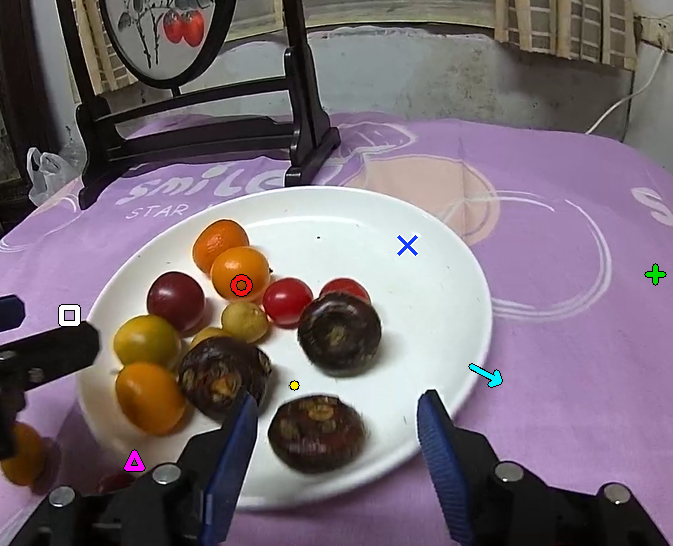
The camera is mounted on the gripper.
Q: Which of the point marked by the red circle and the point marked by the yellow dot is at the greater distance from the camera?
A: the point marked by the red circle
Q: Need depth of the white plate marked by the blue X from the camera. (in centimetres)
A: 27 cm
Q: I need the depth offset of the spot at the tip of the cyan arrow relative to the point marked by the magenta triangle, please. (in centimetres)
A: 4 cm
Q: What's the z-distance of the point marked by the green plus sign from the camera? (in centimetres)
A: 22 cm
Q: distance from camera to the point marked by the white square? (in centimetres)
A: 27 cm
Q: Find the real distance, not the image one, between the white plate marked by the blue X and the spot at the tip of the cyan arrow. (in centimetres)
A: 12 cm
